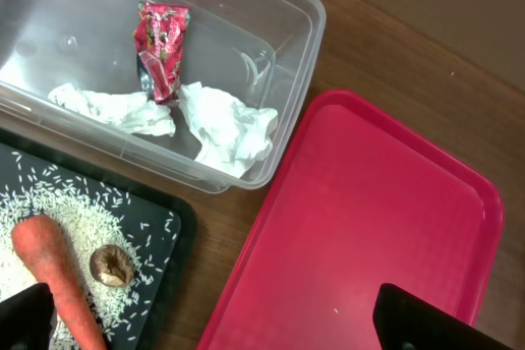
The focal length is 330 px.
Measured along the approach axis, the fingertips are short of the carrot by 16 centimetres.
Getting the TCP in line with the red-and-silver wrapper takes 6 centimetres to the left and 6 centimetres up.
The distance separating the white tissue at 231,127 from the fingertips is 23 centimetres.
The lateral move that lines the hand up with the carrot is 15 centimetres to the left.
